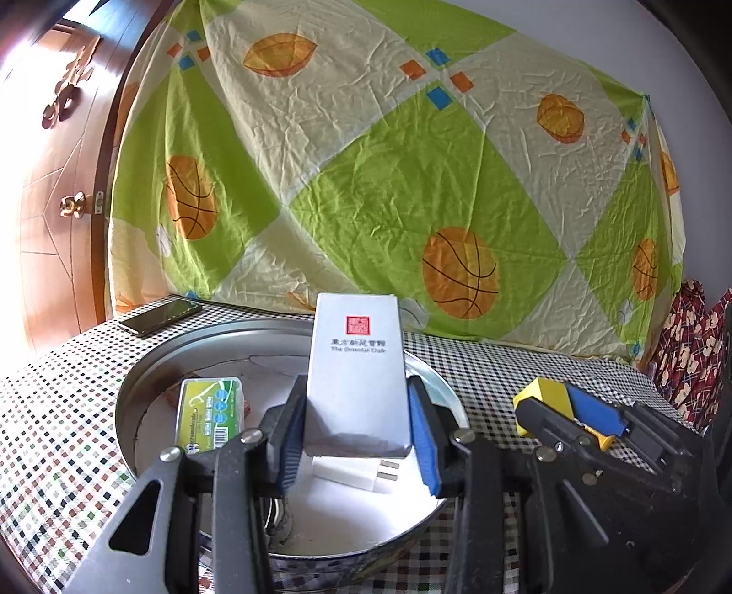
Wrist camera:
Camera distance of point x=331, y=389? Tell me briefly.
From the lens, point x=331, y=389 is about 10.6 cm away.
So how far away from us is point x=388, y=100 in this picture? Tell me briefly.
In camera coordinates, point x=388, y=100 has a depth of 36.3 cm.
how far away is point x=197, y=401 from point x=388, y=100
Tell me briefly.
A straight line from point x=388, y=100 to point x=197, y=401 would be 48.6 cm long.
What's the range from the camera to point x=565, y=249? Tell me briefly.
From the viewpoint of this photo, point x=565, y=249 is 42.4 cm away.
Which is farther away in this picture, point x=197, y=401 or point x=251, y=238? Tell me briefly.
Depth comparison of point x=197, y=401 and point x=251, y=238: the farther is point x=251, y=238.
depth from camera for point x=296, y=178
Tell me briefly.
In camera coordinates, point x=296, y=178 has a depth of 41.5 cm.
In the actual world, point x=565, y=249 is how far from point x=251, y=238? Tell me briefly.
In the real scene, point x=565, y=249 and point x=251, y=238 are separated by 59.2 cm, point to point.
